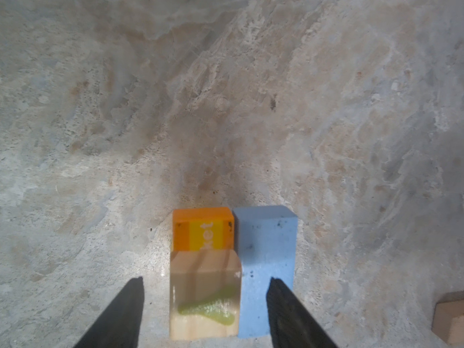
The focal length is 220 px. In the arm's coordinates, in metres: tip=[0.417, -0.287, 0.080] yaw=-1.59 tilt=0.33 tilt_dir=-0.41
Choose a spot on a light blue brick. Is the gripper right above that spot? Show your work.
Light blue brick: at (264, 225)
Spot straight below the gripper: (201, 291)
Error right in the picture ≈ 0.031 m
Error up in the picture ≈ 0.021 m
Picture right, in the arm's axes = (cos(yaw), sin(yaw)) = (cos(-1.59), sin(-1.59)) = (-0.019, -1.000)
Picture up, in the arm's axes = (-sin(yaw), cos(yaw)) = (1.000, -0.019)
Move = error right × picture right + error up × picture up = 0.031 × (-0.019, -1.000) + 0.021 × (1.000, -0.019) = (0.020, -0.031) m
New position = tip + move = (0.417, -0.287) + (0.020, -0.031) = (0.437, -0.318) m
Length of the move = √(0.020² + (-0.031)²) = 0.037 m
Lined up (within 0.02 m)? 0.037 ≥ 0.02, so no
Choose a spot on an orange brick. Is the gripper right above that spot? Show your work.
Orange brick: at (202, 227)
Spot straight below the gripper: (201, 291)
Error right in the picture ≈ 0.002 m
Error up in the picture ≈ 0.021 m
Picture right, in the arm's axes = (cos(yaw), sin(yaw)) = (cos(-1.59), sin(-1.59)) = (-0.019, -1.000)
Picture up, in the arm's axes = (-sin(yaw), cos(yaw)) = (1.000, -0.019)
Move = error right × picture right + error up × picture up = 0.002 × (-0.019, -1.000) + 0.021 × (1.000, -0.019) = (0.021, -0.002) m
New position = tip + move = (0.417, -0.287) + (0.021, -0.002) = (0.438, -0.289) m
Length of the move = √(0.021² + (-0.002)²) = 0.021 m
Lined up (within 0.02 m)? 0.021 ≥ 0.02, so no
